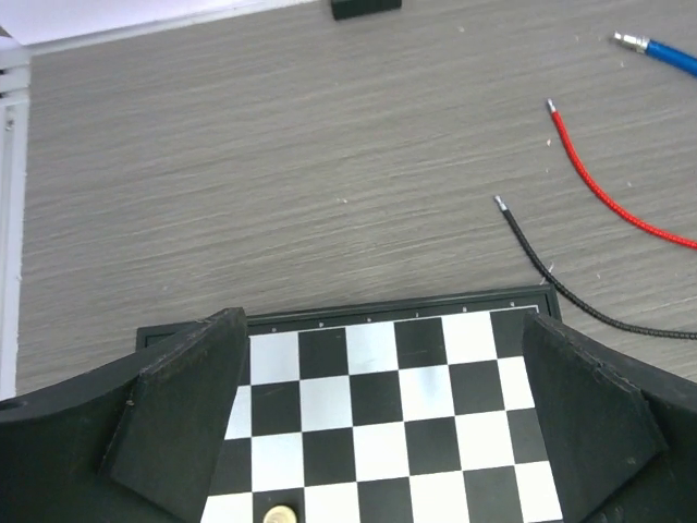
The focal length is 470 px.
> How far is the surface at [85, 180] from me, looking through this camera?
0.444 metres
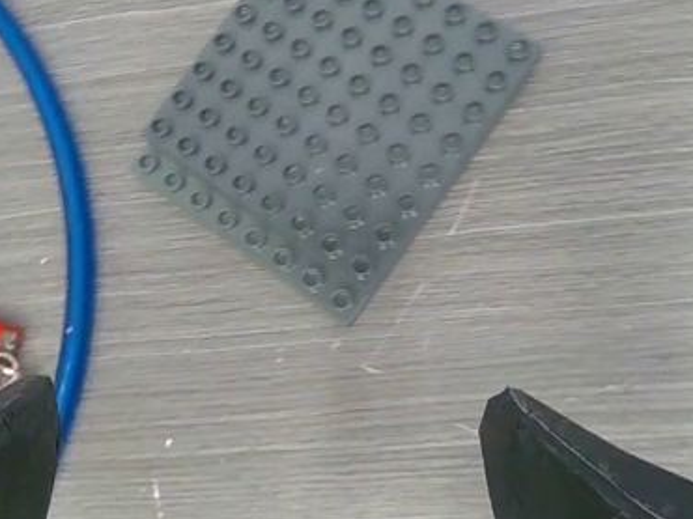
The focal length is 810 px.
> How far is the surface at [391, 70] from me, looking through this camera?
0.356 metres
